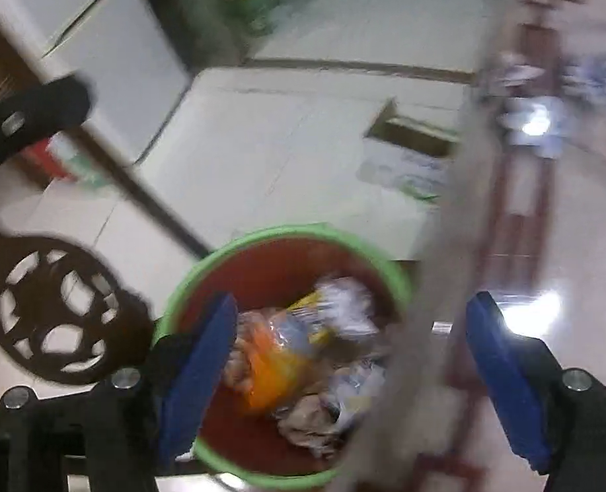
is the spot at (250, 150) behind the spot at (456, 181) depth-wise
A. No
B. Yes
B

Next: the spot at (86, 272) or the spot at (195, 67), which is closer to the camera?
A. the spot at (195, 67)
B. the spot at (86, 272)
B

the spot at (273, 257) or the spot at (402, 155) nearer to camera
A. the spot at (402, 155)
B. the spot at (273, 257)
B

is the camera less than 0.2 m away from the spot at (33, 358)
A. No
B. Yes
A

